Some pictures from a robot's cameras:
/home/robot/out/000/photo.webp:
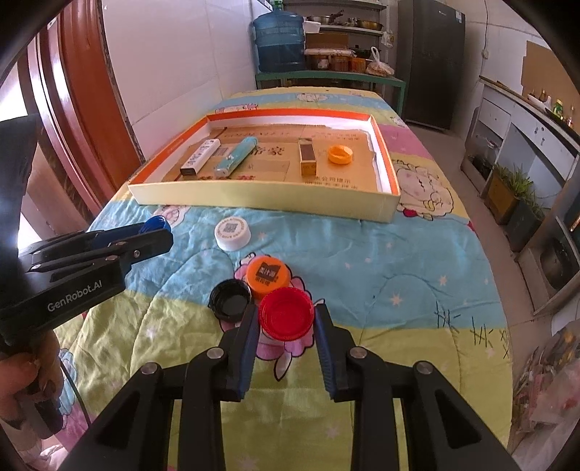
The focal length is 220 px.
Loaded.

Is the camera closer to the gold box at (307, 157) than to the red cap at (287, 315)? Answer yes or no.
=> No.
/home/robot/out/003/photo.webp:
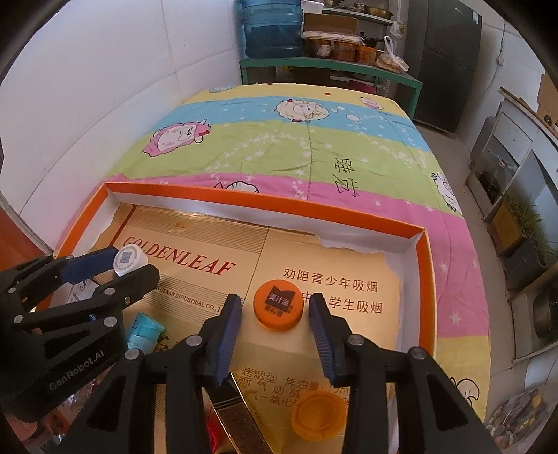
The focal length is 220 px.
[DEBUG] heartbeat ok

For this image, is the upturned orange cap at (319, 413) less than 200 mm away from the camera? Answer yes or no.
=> Yes.
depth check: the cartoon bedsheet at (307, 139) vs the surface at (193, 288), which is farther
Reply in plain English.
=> Comparing how far the cartoon bedsheet at (307, 139) and the surface at (193, 288) are from the camera, the farther is the cartoon bedsheet at (307, 139).
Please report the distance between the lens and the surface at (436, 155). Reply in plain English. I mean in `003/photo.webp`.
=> The surface at (436, 155) has a depth from the camera of 1147 mm.
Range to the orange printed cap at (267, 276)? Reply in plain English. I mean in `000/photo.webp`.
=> The orange printed cap at (267, 276) has a depth from the camera of 151 mm.
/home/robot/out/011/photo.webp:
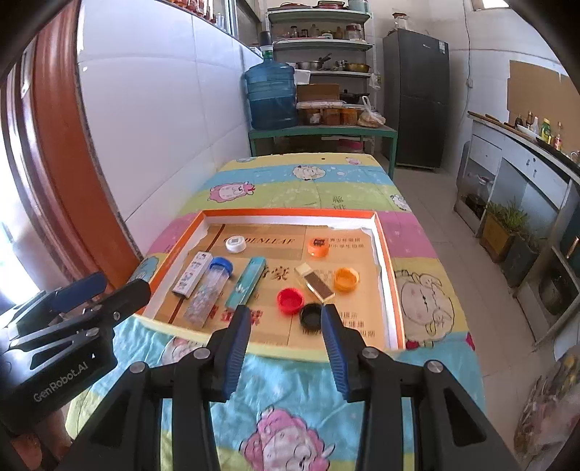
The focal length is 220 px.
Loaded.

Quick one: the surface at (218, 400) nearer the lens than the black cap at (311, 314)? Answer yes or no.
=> Yes.
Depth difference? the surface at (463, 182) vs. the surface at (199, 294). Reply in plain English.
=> Along the viewing axis, the surface at (463, 182) lies beyond the surface at (199, 294) by 922 mm.
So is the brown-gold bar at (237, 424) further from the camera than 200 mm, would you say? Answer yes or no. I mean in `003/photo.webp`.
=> No.
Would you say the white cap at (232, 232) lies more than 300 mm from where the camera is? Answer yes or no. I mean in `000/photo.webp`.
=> No.
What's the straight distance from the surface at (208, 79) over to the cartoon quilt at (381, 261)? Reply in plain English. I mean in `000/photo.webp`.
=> Between the surface at (208, 79) and the cartoon quilt at (381, 261), the distance is 700 mm.
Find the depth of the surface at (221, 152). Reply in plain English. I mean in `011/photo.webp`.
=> The photo places the surface at (221, 152) at a depth of 710 mm.
